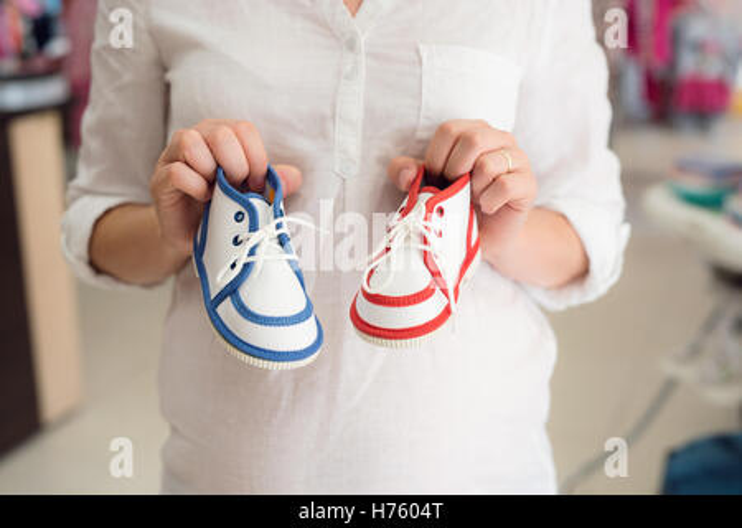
How wide does the hand have to open to take the red and white striped shoe?
5.4 cm

Hey, how wide's the blue and white sneaker?
5.9 cm

how long is the red and white striped shoe actually, not in the image
11.5 cm

Find the distance between the red and white striped shoe at pixel (419, 266) and the blue and white sneaker at pixel (254, 278).
10.0 cm

how big is the blue and white sneaker lengthwise
12.5 cm

How far does the blue and white sneaker lie from the point of view of this shot?
70.9 cm

